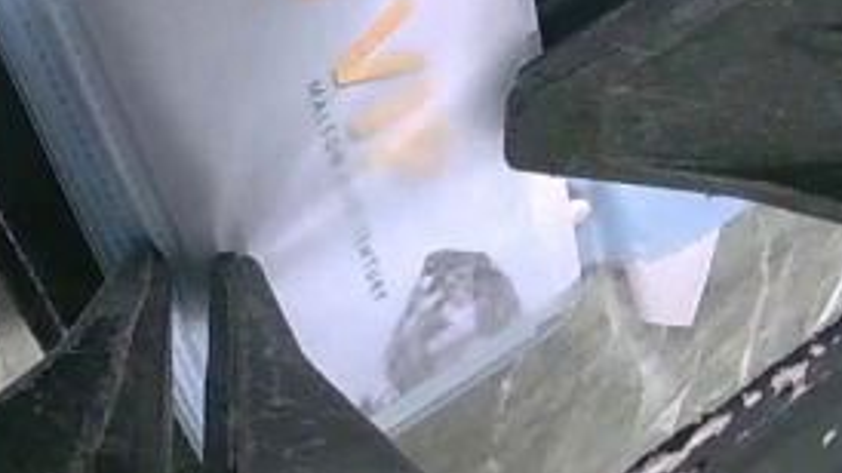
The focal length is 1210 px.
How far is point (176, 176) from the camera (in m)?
0.14
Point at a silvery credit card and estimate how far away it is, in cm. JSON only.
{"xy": [308, 44], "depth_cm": 13.9}
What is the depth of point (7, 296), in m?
0.15
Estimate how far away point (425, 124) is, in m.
0.15
